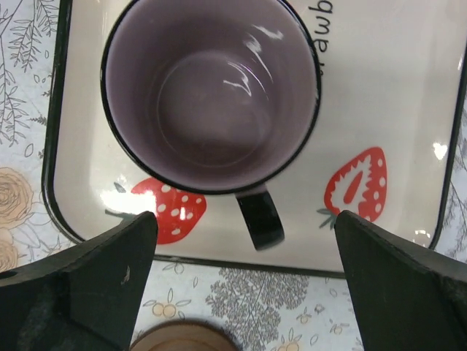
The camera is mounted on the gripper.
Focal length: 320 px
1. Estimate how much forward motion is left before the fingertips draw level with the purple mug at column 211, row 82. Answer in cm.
Around 9.9 cm to go.
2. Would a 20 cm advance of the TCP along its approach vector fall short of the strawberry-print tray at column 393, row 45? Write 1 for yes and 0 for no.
0
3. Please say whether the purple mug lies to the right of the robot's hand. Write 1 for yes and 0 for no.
0
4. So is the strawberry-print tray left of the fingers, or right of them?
The strawberry-print tray? right.
